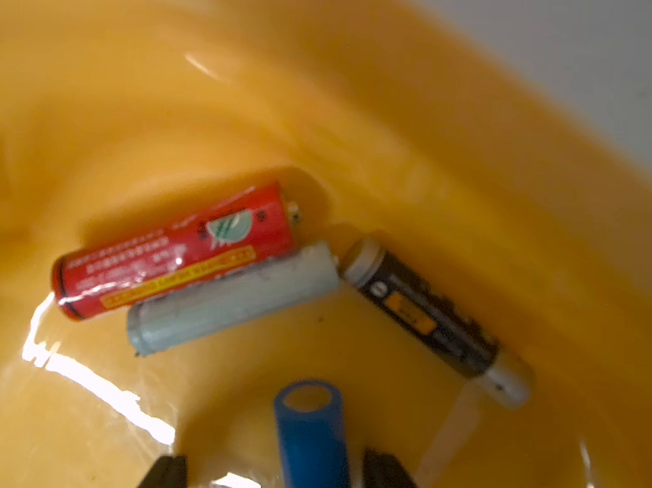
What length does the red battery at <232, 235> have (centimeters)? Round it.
5cm

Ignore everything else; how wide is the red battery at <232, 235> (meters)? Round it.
0.01m

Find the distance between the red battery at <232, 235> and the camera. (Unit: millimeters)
79mm

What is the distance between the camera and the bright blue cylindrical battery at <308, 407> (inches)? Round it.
4in

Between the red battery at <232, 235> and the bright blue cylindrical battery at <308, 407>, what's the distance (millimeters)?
40mm

